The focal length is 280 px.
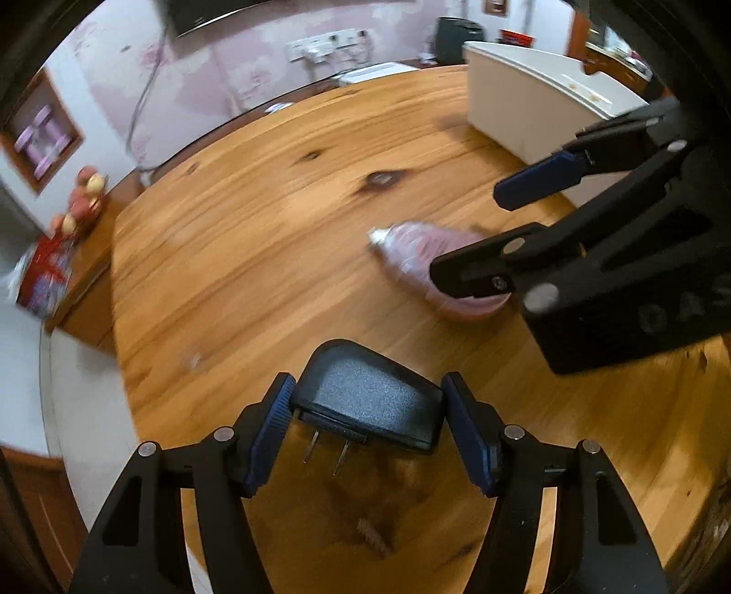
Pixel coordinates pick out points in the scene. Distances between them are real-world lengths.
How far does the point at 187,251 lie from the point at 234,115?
3.481ft

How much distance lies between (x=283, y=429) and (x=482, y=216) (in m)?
0.167

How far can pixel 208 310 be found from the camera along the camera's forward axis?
0.500ft

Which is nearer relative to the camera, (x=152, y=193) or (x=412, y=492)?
(x=412, y=492)

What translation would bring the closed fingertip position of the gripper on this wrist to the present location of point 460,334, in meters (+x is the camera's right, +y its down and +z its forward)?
(0.048, -0.020, 0.005)

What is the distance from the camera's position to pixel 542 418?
11.2cm

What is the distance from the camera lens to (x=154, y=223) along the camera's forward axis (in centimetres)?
19.7

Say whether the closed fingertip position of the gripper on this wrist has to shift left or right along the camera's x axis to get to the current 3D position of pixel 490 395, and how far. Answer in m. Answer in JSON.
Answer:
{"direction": "right", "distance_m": 0.060}

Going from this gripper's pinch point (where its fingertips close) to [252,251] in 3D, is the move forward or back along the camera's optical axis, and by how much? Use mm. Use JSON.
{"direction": "forward", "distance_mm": 37}

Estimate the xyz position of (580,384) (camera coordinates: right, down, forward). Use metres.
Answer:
(0.117, 0.043, 0.116)

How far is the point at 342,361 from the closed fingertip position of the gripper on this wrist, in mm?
33

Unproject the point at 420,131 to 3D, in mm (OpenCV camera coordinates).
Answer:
(49, -159, 217)

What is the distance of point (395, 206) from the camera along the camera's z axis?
0.175 meters

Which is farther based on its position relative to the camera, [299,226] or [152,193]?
[152,193]

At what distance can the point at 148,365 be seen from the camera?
0.456ft

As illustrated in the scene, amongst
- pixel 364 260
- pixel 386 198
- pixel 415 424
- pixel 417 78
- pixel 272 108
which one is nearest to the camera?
pixel 415 424

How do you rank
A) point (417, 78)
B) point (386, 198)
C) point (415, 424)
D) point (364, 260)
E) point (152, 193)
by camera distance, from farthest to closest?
1. point (417, 78)
2. point (152, 193)
3. point (386, 198)
4. point (364, 260)
5. point (415, 424)

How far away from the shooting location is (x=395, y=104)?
0.808 ft

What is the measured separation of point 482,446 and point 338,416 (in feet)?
0.157

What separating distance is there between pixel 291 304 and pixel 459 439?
0.354ft

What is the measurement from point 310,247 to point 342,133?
0.135 m

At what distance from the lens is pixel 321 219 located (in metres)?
0.175

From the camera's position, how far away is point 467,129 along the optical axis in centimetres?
21.8

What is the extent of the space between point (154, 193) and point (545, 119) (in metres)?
0.363

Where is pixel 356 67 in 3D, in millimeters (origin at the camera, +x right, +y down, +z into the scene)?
(-47, -1093, 944)

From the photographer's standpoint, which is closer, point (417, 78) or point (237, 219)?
point (237, 219)

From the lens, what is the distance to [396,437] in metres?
0.090
